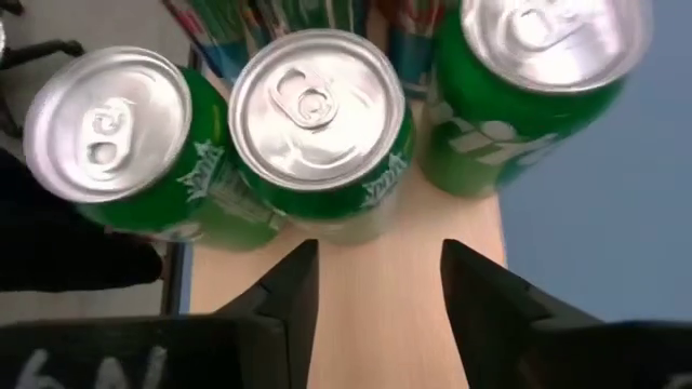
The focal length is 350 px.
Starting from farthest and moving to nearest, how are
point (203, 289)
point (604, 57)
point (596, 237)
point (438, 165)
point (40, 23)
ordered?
point (40, 23), point (596, 237), point (203, 289), point (438, 165), point (604, 57)

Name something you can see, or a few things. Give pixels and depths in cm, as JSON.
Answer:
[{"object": "green cans", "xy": [314, 141], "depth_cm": 10.8}]

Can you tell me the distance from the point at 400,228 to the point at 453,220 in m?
0.033

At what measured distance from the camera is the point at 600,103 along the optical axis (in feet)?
0.354

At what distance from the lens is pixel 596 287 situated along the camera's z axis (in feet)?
0.908

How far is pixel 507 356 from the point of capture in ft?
0.222

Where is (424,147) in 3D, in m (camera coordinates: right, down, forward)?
(0.042, -0.028, 0.195)

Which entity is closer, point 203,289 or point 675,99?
point 203,289

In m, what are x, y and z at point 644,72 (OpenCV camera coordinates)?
(0.281, -0.118, 0.329)

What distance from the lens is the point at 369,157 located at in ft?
0.349

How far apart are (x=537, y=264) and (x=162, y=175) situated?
28.3 centimetres

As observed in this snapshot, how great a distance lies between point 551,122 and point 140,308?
1.400m

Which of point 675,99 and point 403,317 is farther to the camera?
point 675,99

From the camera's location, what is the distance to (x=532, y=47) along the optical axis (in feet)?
0.341

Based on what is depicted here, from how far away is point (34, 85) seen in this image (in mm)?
1472

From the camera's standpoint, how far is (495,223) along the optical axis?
0.717 feet

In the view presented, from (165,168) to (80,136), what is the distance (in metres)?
0.031

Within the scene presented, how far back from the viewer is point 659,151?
1.001 feet
